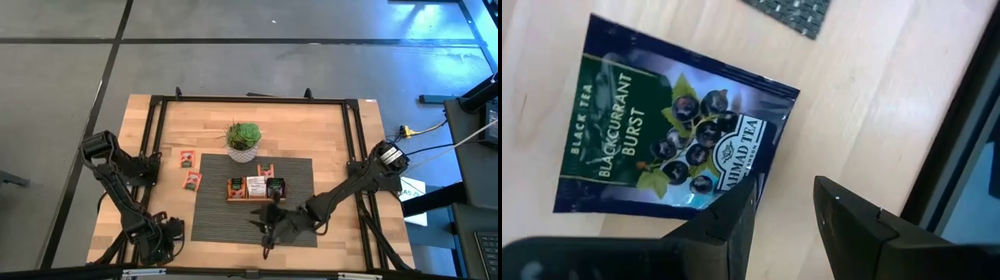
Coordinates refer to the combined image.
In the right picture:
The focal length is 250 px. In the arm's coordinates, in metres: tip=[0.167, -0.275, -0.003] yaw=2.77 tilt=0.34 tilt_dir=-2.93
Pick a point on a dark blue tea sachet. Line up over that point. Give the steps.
Dark blue tea sachet: pixel (669, 135)
Where the gripper would land: (776, 186)
Offset right in the picture ~ -0.043 m
Offset up in the picture ~ 0.024 m
Picture right, in the arm's axes = (cos(yaw), sin(yaw)) = (cos(2.77), sin(2.77)) = (-0.932, 0.363)
Picture up, in the arm's axes = (-sin(yaw), cos(yaw)) = (-0.363, -0.932)
Move = offset right * picture right + offset up * picture up = -0.043 * (-0.932, 0.363) + 0.024 * (-0.363, -0.932) = (0.031, -0.038) m
Goal = tip + move = (0.167, -0.275) + (0.031, -0.038) = (0.198, -0.313) m
Distance to move = sqrt(0.031**2 + (-0.038)**2) = 0.049 m
Lined up before the move (within 0.02 m)? 0.049 >= 0.02, so no
